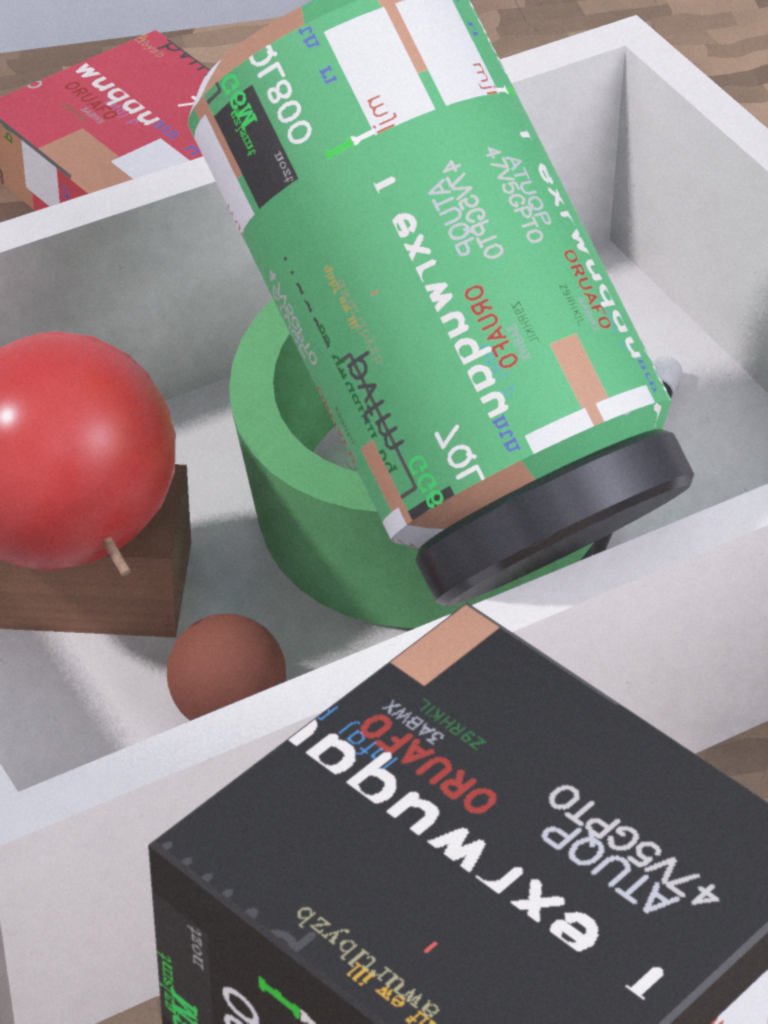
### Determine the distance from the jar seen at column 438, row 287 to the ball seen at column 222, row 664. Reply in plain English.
In the real scene, the jar seen at column 438, row 287 and the ball seen at column 222, row 664 are separated by 120mm, point to point.

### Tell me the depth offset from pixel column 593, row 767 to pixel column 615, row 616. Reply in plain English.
Relative to pixel column 593, row 767, pixel column 615, row 616 is further back by 241mm.

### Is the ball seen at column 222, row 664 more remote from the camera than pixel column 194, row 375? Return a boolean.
false

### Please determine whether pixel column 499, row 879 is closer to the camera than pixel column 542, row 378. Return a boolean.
true

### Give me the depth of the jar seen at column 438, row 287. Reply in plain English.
Looking through the camera, the jar seen at column 438, row 287 is about 626mm away.

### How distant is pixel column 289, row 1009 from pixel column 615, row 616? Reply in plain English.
In the real scene, pixel column 615, row 616 and pixel column 289, row 1009 are separated by 271mm, point to point.

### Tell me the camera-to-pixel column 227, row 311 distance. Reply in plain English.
The distance between the lens and pixel column 227, row 311 is 792mm.

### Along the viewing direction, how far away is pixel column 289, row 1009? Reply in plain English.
Relative to the camera, pixel column 289, row 1009 sits at a depth of 393mm.

